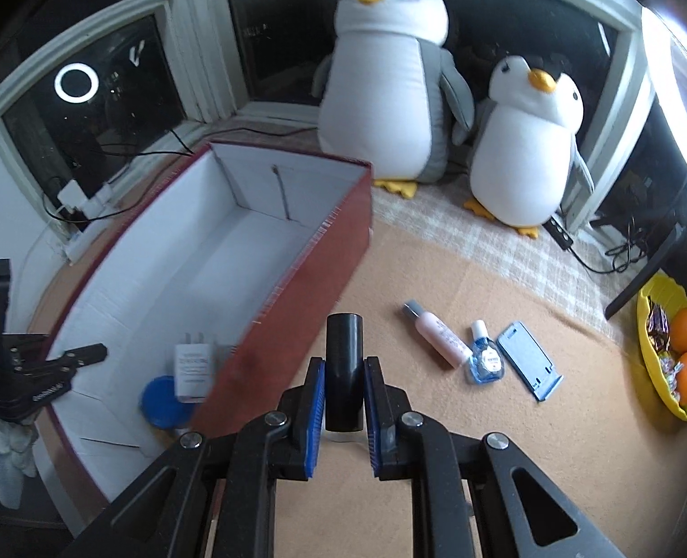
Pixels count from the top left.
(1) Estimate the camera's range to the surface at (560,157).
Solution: Approximately 20.7 centimeters.
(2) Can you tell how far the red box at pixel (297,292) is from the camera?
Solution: Approximately 16.8 centimeters.
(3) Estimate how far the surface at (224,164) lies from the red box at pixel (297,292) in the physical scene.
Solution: Approximately 21.0 centimeters.
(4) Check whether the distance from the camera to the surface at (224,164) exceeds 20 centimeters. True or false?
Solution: True.
